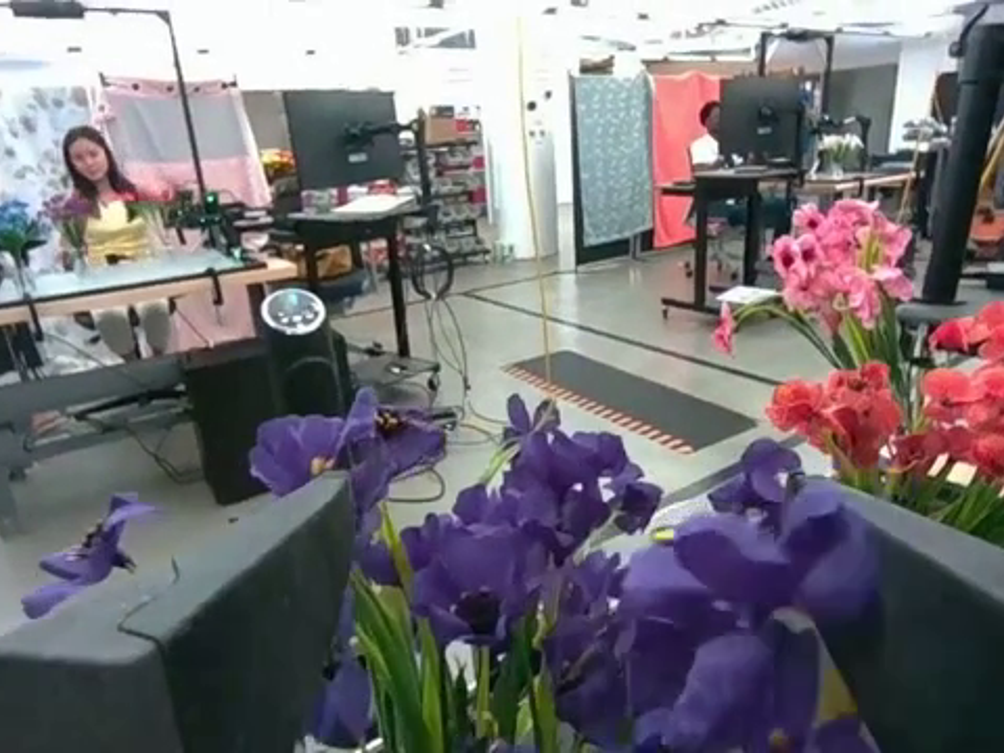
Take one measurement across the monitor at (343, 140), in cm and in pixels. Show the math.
Physical size ≈ 40.6 cm
Edges: (337, 91), (349, 182)
Size in pixels = sqrt((349 - 337)^2 + (182 - 91)^2) = 92 px
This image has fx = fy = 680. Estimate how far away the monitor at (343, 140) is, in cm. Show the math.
Distance from the camera = focal length * physical size / size in pixels = 680 * 40.6 / 92 = 300.1 cm
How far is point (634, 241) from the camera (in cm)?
588.4
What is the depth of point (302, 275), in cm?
343.2
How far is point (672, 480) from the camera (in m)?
2.604
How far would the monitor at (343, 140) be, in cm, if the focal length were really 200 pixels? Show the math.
Distance from the camera = focal length * physical size / size in pixels = 200 * 40.6 / 92 = 88.3 cm
